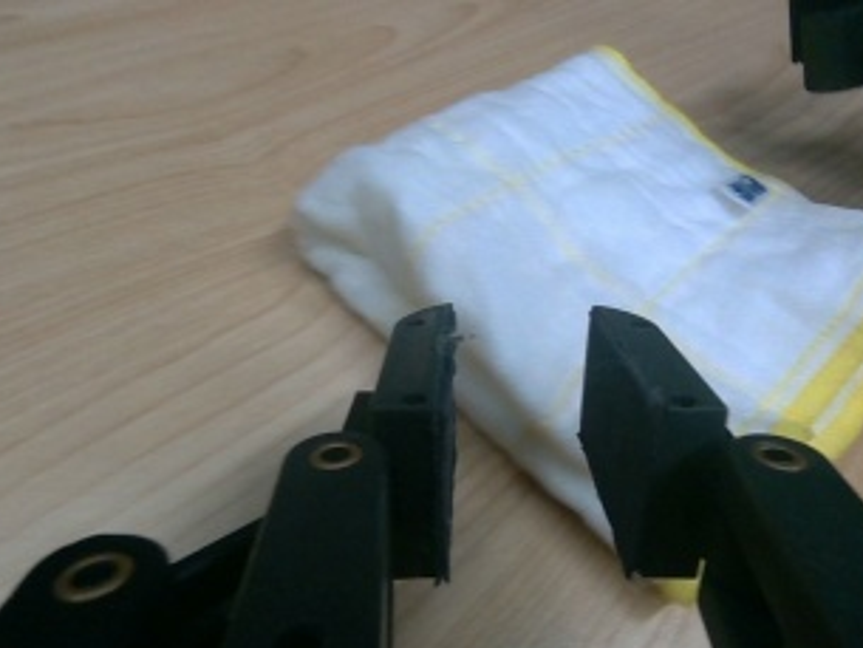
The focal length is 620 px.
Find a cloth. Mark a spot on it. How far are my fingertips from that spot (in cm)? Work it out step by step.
Where the fingertips would meet: pixel (519, 351), depth ≈ 11.2 cm
Cloth: pixel (553, 202), depth ≈ 16.0 cm
Forward = object depth − fingertip depth = 16.0 − 11.2 = 4.8 cm
Right of the fingertips ≈ 1.3 cm
Down from the fingertips ≈ -3.8 cm
Distance = √(forward² + right² + down²) = √(4.8² + 1.3² + (-3.8)²) = 6.3 cm
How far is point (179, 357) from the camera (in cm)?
14.3
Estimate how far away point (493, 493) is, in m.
0.14
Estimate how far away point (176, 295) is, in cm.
15.3
